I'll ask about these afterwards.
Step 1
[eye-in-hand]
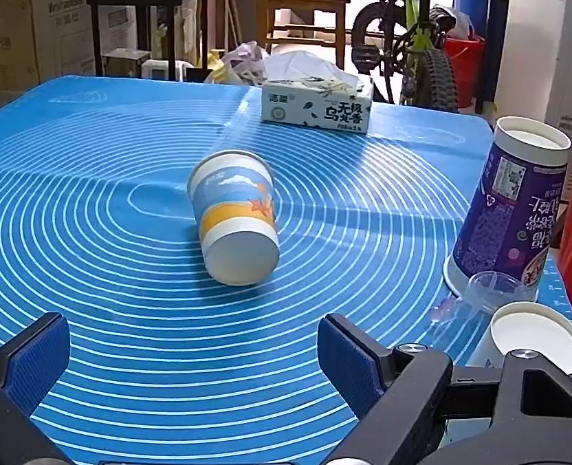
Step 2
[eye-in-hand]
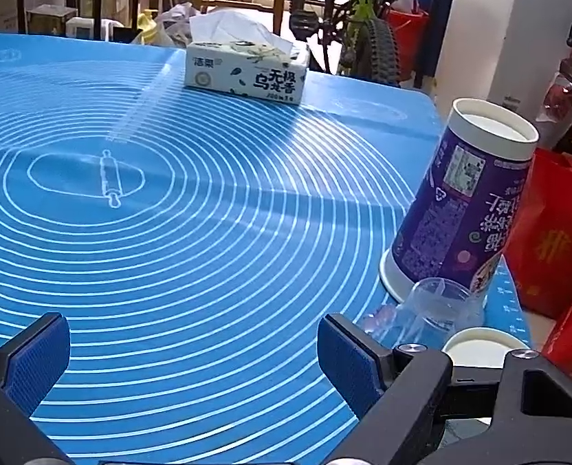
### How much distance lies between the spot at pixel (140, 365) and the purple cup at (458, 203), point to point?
Estimated: 19.5 cm.

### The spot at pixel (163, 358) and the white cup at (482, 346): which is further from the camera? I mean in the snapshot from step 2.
I'd go with the spot at pixel (163, 358).

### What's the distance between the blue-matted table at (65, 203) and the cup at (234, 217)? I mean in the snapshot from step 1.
I'd say 19.3 cm.

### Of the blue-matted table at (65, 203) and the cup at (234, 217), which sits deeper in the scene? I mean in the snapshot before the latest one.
That's the blue-matted table.

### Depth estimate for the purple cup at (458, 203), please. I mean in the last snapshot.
The purple cup at (458, 203) sits about 28.4 cm away.

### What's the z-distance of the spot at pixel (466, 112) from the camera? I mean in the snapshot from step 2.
Somewhere near 28.5 cm.

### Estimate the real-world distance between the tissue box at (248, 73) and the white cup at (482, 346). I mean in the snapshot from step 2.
About 42.2 cm apart.

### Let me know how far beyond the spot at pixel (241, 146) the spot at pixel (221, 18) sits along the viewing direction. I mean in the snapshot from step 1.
About 136.0 cm.

